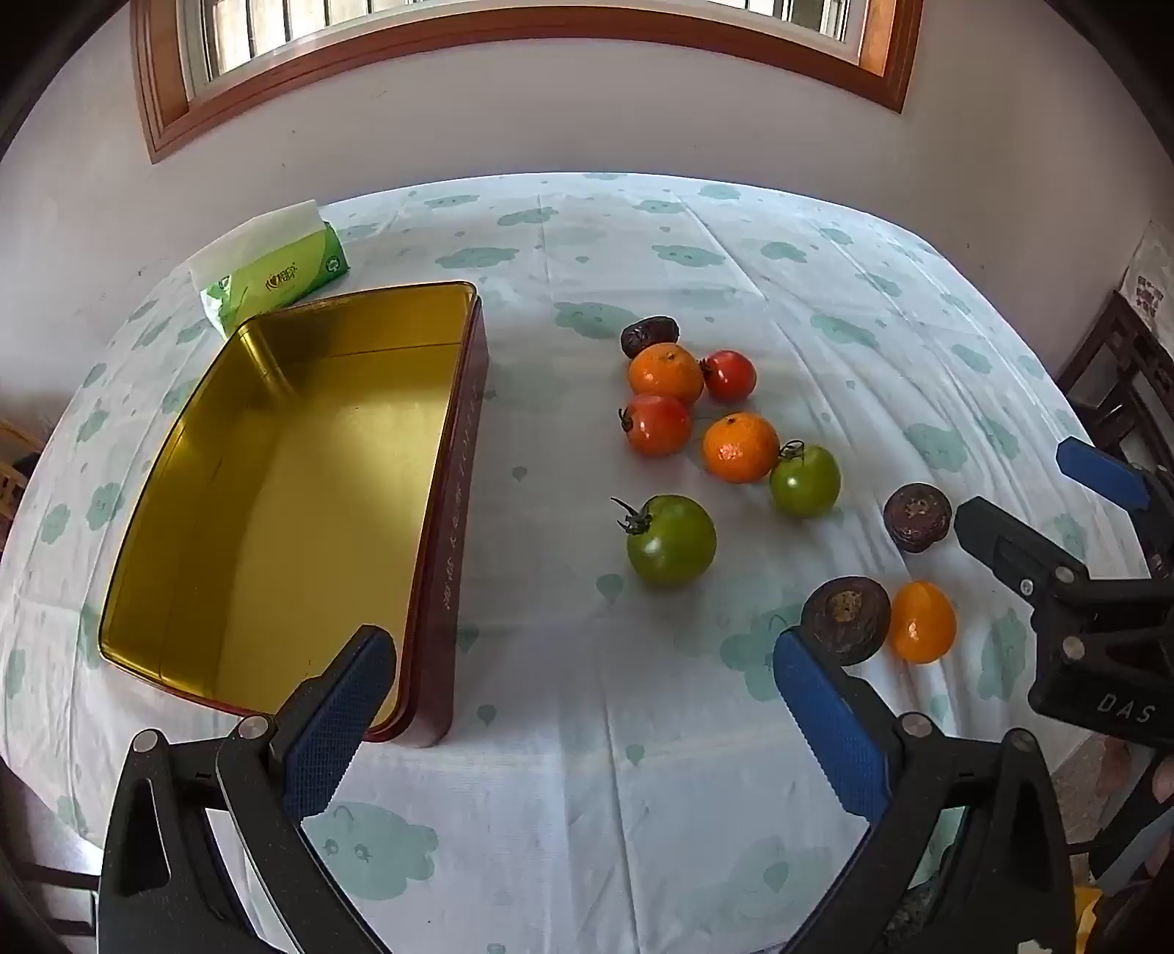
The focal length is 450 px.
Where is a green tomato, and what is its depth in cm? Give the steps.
Position in the image: (670, 531)
Edge pixels: (659, 495), (682, 585)
Size in pixels = √((682 - 659)² + (585 - 495)²) = 93 px
Physical size ≈ 3.7 cm
Distance = focal length · physical size / size in pixels = 450 · 3.7 / 93 = 17.9 cm
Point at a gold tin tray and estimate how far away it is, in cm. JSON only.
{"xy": [303, 501], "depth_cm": 20.9}
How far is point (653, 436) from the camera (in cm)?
21.3
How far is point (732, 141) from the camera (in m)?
0.613
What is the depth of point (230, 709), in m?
0.106
